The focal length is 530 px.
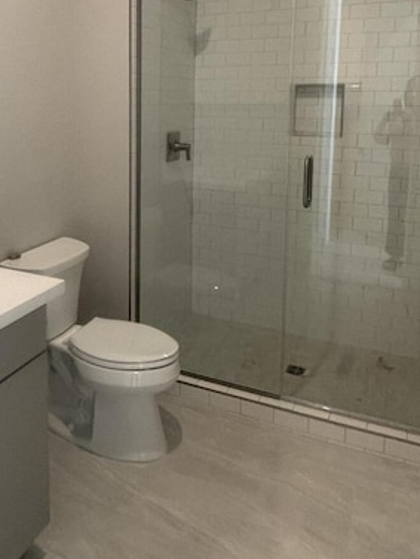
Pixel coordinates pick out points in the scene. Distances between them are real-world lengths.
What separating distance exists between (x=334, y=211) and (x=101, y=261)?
50.2 inches

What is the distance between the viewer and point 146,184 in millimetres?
2551

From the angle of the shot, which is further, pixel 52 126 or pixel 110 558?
pixel 52 126

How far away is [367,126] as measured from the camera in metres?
2.74

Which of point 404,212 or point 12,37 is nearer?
point 12,37

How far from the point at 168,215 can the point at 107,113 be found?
68 centimetres

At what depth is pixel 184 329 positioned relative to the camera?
2951 mm

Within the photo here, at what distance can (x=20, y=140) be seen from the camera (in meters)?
2.05

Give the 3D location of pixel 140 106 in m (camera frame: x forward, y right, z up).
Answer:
(2.35, -0.33, 0.83)

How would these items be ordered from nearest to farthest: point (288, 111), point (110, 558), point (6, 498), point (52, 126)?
point (6, 498) < point (110, 558) < point (52, 126) < point (288, 111)

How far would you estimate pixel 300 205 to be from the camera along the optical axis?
2.87 meters

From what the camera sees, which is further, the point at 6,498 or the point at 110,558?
the point at 110,558

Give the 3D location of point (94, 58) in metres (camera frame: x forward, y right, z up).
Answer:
(2.26, -0.54, 1.03)

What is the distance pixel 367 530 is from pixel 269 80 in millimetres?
2038

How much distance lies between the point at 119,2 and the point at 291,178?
1279mm

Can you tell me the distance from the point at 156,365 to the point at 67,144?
43.7 inches

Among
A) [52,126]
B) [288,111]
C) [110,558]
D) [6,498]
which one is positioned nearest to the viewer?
[6,498]

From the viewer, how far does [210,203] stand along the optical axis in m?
3.02

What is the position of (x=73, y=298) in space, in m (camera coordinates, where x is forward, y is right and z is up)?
(2.31, -0.60, -0.07)

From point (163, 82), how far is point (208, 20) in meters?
0.54

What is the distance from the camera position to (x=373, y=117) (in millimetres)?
2725

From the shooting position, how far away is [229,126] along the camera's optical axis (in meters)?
2.89

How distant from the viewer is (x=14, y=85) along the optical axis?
1.95 meters
